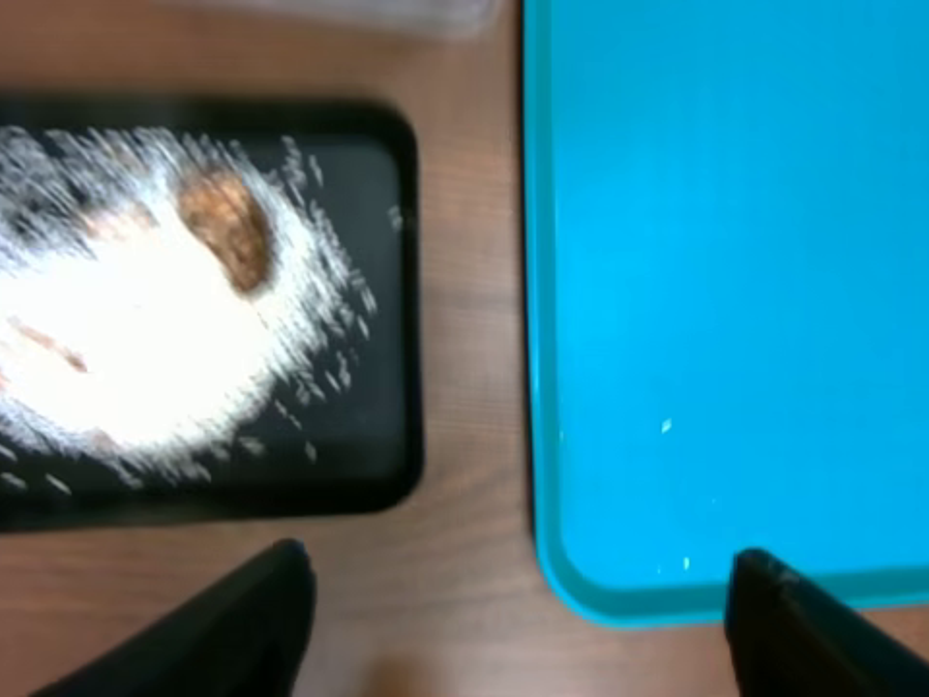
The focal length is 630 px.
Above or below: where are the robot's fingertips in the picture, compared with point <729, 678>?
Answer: Above
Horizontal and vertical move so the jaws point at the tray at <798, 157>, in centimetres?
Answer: 15.2 cm to the right, then 1.6 cm up
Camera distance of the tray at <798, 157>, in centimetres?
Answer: About 34.6 cm
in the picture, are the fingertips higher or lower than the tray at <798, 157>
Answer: Lower
